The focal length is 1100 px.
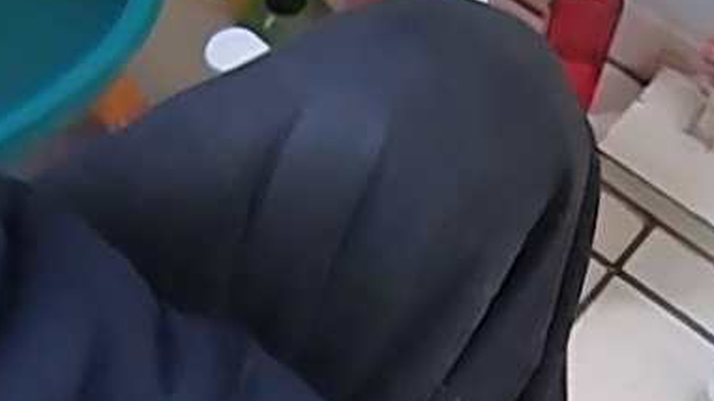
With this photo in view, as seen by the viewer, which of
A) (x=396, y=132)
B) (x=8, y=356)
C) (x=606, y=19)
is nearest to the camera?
(x=8, y=356)

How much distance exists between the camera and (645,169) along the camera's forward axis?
84.1cm

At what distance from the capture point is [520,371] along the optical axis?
1.278 ft

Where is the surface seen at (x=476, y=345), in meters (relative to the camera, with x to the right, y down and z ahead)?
(0.042, 0.050, 0.381)

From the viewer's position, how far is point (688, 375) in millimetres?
790

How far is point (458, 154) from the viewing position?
1.107 ft

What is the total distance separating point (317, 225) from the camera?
13.82 inches

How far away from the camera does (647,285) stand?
0.825 m

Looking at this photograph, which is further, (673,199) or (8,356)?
(673,199)

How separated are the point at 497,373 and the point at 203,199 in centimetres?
12.0

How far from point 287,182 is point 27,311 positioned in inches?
3.79

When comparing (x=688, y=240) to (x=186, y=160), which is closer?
(x=186, y=160)

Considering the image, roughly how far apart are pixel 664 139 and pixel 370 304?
0.563m

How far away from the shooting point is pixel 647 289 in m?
0.825

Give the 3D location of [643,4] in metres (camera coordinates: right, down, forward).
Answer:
(0.228, -0.156, 0.861)

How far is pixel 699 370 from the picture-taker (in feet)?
2.591

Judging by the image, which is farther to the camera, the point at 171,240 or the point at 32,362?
the point at 171,240

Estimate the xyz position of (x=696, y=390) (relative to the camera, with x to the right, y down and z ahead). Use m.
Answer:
(0.245, 0.137, 0.785)

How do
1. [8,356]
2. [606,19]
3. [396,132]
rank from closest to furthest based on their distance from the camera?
[8,356] → [396,132] → [606,19]

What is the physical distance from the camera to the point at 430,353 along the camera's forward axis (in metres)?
0.346

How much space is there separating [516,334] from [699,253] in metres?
0.492

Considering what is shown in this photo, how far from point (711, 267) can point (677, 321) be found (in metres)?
0.050

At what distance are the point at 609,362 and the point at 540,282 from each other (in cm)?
45.7
